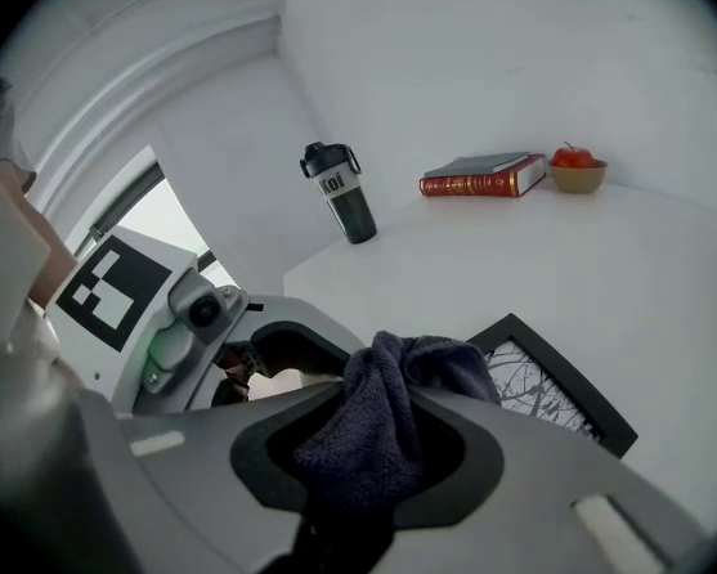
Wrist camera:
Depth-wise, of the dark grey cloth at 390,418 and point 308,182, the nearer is the dark grey cloth at 390,418.
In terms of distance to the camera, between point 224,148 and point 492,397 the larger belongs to point 224,148.
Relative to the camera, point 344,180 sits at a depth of 34.0 centimeters.
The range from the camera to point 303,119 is 111.7 centimeters.
